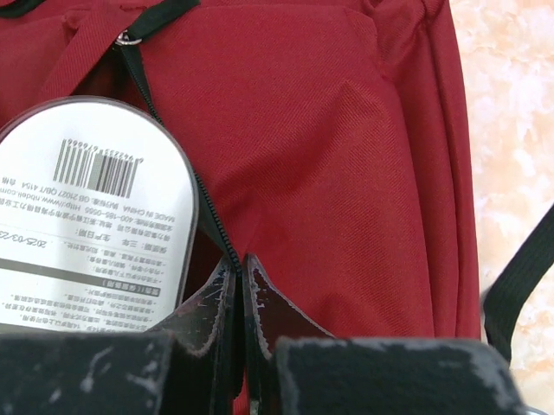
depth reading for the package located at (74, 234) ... 12.7 centimetres.
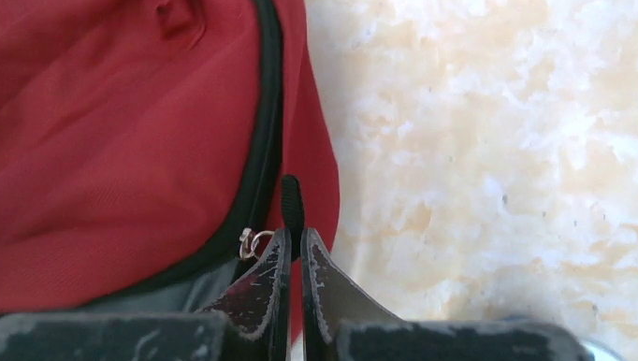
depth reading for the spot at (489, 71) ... 29.3 centimetres.
